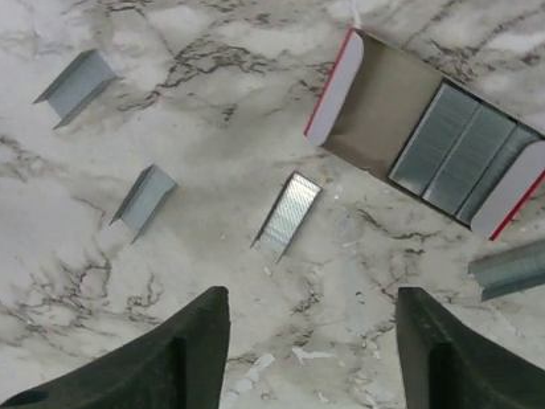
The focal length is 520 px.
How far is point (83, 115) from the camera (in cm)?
20.9
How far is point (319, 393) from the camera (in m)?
0.24
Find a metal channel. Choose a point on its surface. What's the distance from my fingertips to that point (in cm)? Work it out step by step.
Where the fingertips would meet: at (313, 296), depth: about 14.9 cm
Metal channel: at (541, 262), depth: about 18.2 cm
Ahead = object depth - fingertip depth = 18.2 - 14.9 = 3.3 cm
Right of the fingertips: about 7.8 cm
Down from the fingertips: about -0.8 cm
Distance = sqrt(ahead^2 + right^2 + down^2) = sqrt(3.3^2 + 7.8^2 + (-0.8)^2) = 8.5 cm
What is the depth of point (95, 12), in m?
0.19
